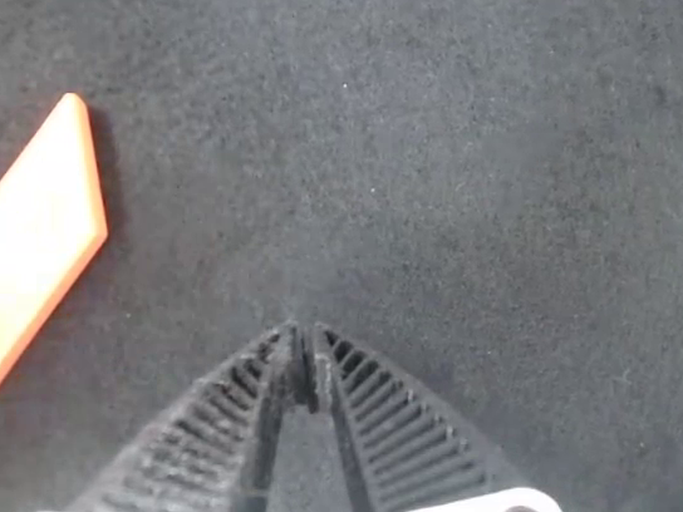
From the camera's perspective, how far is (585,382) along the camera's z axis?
0.464 ft

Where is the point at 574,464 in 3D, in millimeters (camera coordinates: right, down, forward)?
(58, 52, 140)

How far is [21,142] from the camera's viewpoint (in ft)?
0.47

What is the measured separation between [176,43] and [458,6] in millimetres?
72

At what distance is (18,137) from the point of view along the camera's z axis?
5.63 inches

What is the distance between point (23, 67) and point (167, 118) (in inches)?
1.49

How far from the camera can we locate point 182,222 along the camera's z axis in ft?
0.47

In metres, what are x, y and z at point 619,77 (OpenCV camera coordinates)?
(0.072, -0.046, 0.147)

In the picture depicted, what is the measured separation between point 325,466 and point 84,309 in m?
0.07

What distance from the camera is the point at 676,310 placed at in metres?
0.14

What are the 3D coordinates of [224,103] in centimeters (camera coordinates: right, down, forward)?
(-2.9, -3.8, 14.5)

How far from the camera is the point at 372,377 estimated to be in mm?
109

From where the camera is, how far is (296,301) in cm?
14.1

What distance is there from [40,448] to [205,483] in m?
0.08

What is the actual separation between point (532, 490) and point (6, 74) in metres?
0.15

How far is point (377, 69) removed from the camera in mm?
146

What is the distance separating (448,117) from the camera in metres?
0.15

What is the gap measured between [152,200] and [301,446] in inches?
2.78
